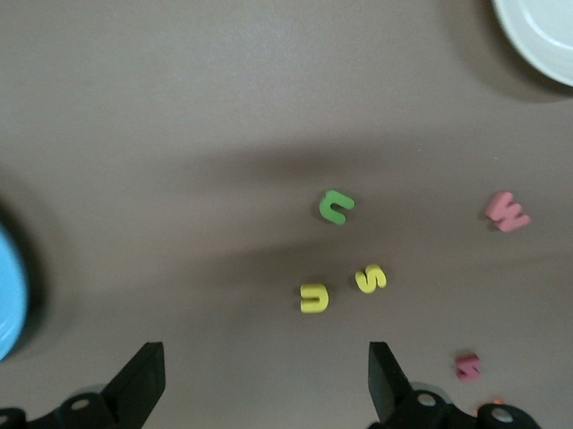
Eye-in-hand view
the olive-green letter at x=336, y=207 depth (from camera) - 0.283 meters.
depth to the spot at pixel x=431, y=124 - 0.267 meters.
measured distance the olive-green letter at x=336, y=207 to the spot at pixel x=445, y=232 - 0.098 meters.
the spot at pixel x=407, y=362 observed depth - 0.335 meters.
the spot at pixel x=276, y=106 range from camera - 0.257 meters.
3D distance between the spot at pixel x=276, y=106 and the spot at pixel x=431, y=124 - 0.121 meters.
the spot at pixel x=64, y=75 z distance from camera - 0.243 meters.
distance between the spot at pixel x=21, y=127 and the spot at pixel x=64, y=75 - 0.052 meters.
